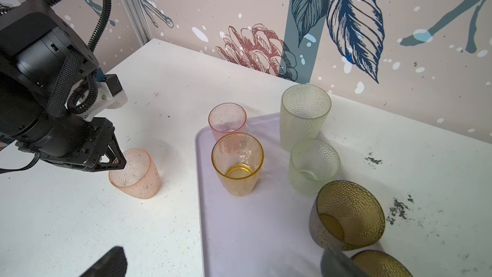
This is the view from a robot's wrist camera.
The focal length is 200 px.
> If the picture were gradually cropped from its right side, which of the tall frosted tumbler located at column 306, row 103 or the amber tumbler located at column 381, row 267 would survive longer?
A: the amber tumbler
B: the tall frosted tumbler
B
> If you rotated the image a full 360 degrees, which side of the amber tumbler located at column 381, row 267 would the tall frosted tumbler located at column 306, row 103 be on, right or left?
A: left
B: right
A
